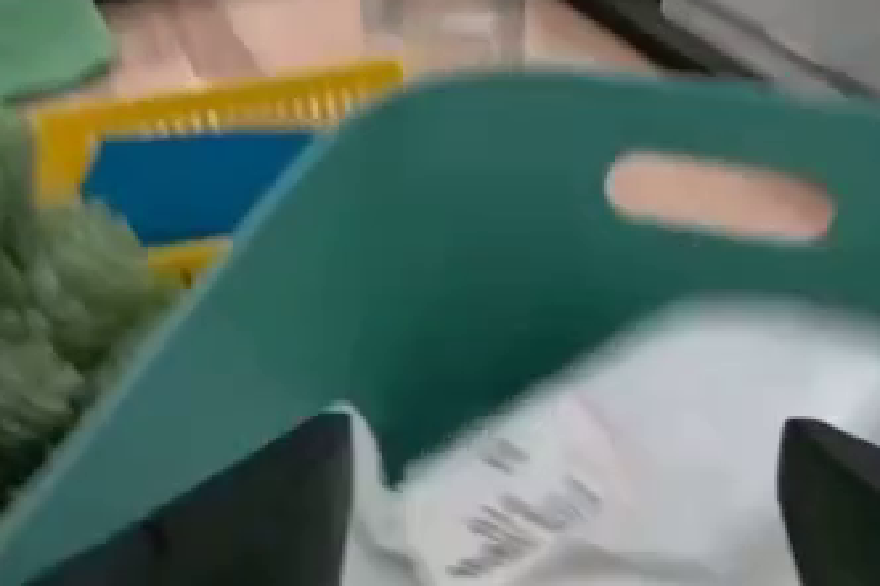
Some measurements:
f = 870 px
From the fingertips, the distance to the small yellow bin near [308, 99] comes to 0.288 m.
